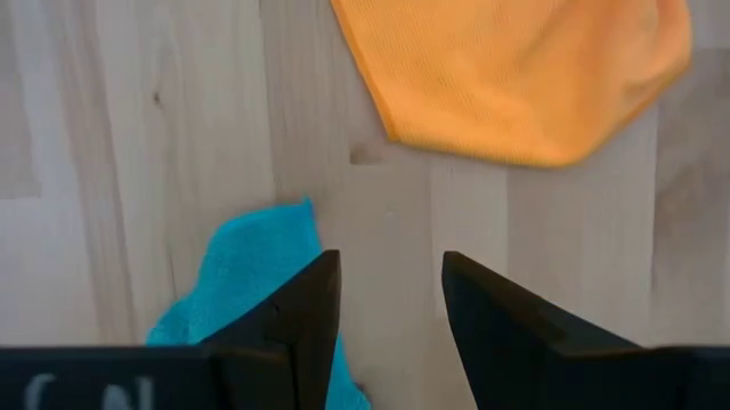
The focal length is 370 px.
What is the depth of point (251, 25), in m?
0.210
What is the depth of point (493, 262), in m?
0.230
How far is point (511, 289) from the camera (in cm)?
7.9
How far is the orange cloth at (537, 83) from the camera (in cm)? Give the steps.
Actual size ≈ 18.0 cm
Edges: (365, 83), (668, 83)
Apparent size = 668 − 365 = 303 px
Distance = focal length × actual size / apparent size = 370 × 18.0 / 303 = 22.0 cm
